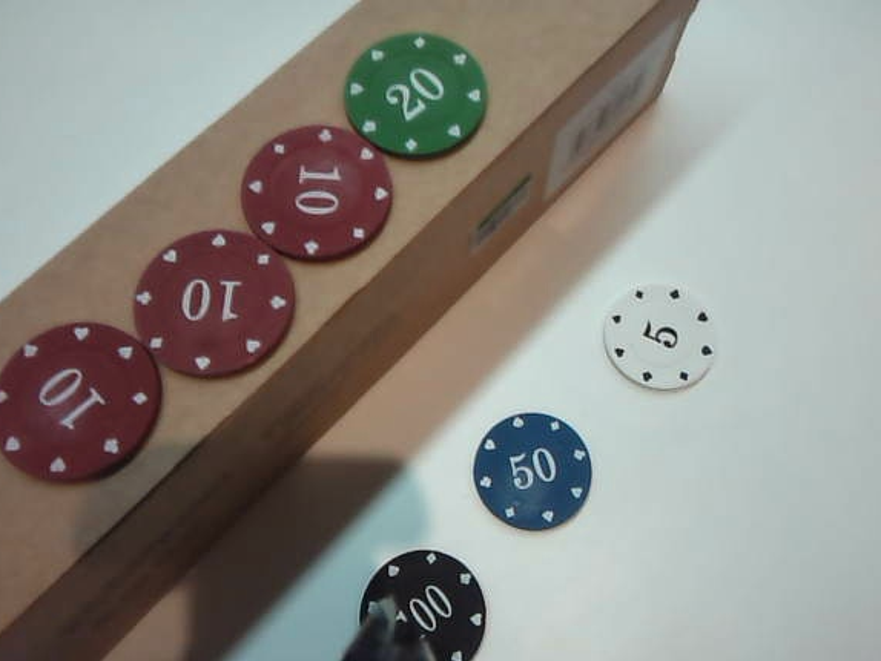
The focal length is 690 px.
The blue chip is approximately 3.9 centimeters in width.
The blue chip and the rectangular box differ in depth, and the closer of them is the rectangular box.
As the crow flies, the blue chip at (534,471) to the rectangular box at (307,391) is 8.0 centimeters.
